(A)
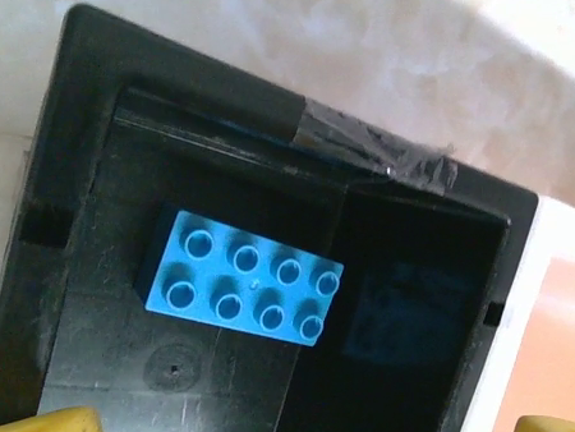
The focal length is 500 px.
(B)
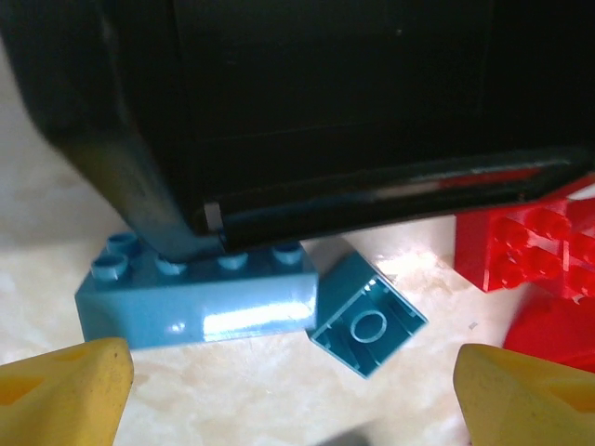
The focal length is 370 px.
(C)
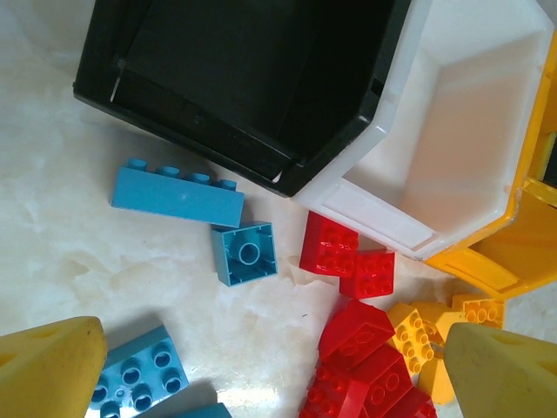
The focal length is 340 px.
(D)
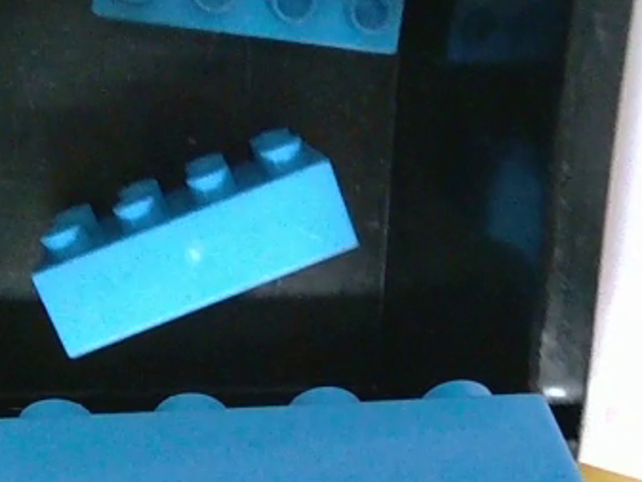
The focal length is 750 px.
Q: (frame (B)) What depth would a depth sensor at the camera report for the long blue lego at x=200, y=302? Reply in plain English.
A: The depth is 3.8 in.
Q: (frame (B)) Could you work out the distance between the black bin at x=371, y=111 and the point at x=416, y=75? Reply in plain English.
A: Around 0.7 in.
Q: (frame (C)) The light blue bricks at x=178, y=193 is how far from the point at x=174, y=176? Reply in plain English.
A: About 0.4 in apart.
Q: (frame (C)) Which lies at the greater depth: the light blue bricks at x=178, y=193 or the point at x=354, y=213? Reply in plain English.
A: The point at x=354, y=213.
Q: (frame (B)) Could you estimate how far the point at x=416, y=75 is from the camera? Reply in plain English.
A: I'd estimate 4.6 in.
